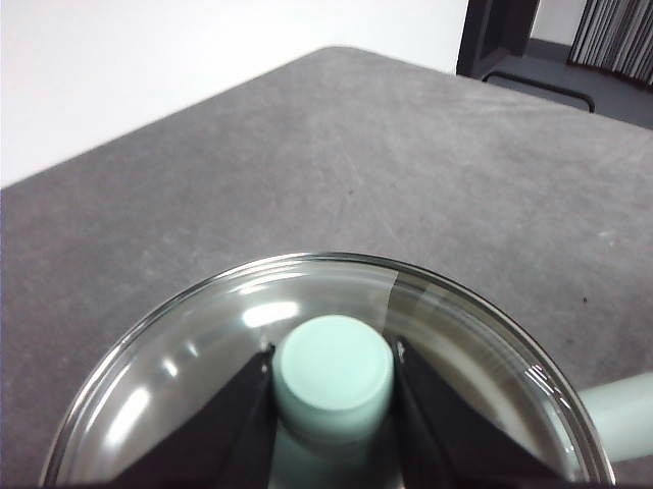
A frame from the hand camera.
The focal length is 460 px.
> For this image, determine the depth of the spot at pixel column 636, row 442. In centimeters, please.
It's about 18.5cm away.
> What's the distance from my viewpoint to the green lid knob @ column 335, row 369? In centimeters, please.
That's 10.6cm.
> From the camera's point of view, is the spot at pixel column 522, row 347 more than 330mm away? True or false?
False
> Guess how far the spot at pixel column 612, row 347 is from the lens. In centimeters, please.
Roughly 36.0cm.
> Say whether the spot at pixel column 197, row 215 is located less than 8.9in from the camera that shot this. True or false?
False
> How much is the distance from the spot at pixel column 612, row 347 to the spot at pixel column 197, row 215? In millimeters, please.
approx 380mm
